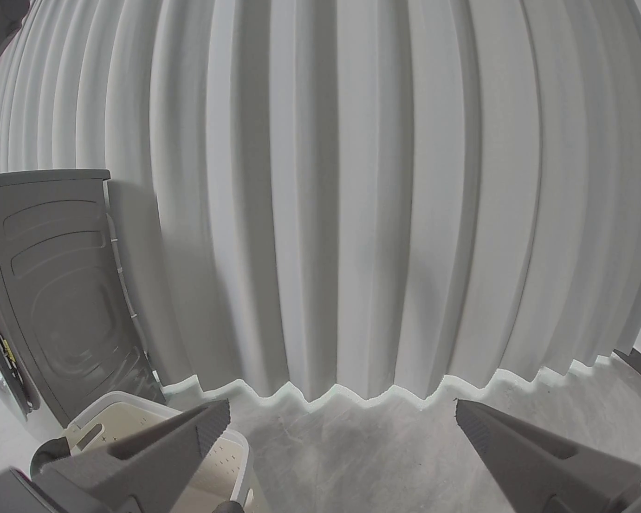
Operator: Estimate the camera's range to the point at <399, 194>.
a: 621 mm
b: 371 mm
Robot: a
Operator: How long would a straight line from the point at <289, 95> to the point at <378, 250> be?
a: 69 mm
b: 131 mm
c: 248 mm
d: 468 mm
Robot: d
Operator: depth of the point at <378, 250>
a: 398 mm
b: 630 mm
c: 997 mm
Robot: b
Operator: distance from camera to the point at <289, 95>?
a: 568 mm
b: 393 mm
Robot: a
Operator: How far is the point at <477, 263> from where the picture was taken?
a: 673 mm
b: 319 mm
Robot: a
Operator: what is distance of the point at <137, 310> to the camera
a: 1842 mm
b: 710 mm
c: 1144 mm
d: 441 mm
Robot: b
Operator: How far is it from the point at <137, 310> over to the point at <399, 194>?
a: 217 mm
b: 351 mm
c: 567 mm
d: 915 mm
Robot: d
